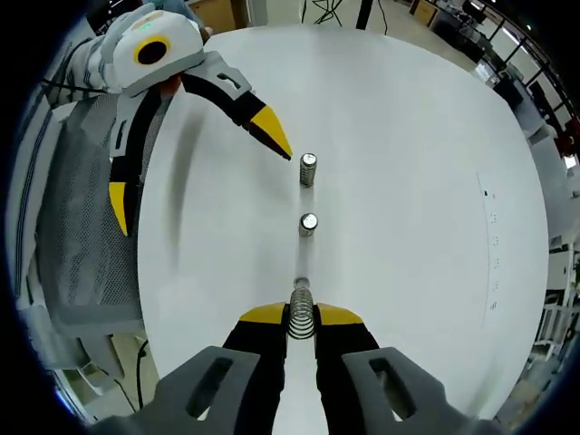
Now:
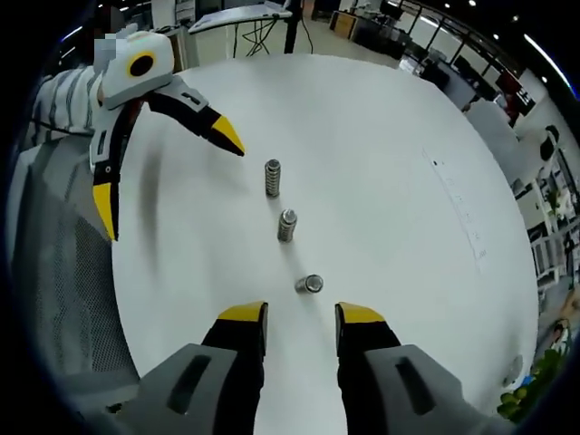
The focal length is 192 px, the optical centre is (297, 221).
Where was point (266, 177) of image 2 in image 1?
[301, 169]
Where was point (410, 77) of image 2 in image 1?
[483, 87]
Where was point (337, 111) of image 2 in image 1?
[399, 107]
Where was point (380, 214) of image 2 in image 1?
[409, 233]
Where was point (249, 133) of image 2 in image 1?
[299, 113]
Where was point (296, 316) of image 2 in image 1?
hidden
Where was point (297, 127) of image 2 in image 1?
[351, 116]
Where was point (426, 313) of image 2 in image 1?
[415, 344]
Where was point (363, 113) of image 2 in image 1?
[426, 117]
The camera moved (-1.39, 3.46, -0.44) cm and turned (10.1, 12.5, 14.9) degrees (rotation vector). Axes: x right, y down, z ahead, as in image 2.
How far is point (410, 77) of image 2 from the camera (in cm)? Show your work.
Match in image 1: (483, 87)
Lens distortion: too large to triangulate
Estimated depth ≈ 53.8 cm
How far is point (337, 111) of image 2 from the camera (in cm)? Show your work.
Match in image 1: (399, 107)
Lens distortion: too large to triangulate
Estimated depth ≈ 31.9 cm
